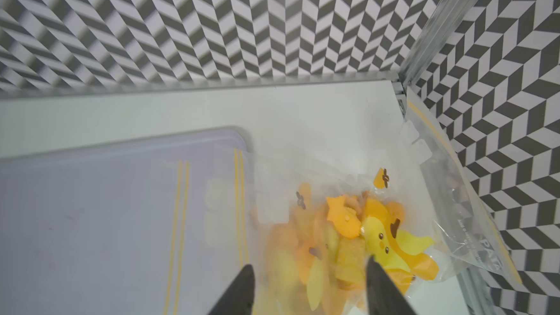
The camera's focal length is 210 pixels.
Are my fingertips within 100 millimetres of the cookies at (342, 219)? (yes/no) No
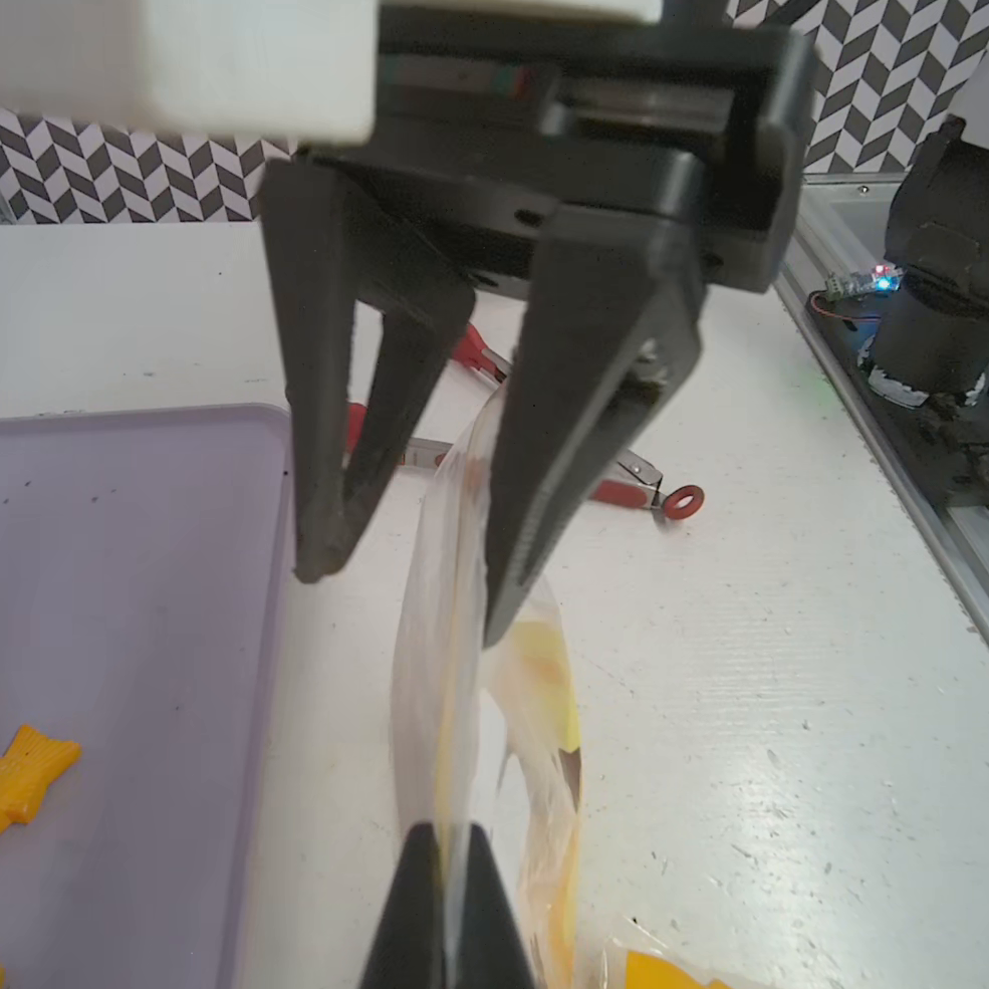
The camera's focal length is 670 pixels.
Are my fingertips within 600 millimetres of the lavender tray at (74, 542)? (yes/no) Yes
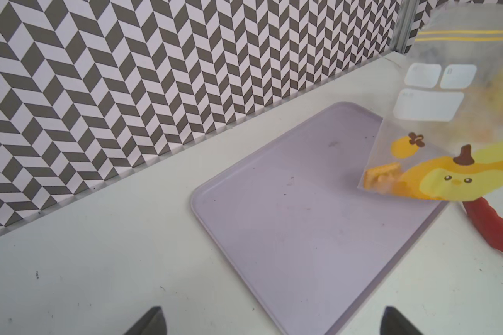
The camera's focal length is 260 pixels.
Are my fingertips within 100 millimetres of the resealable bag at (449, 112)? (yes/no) No
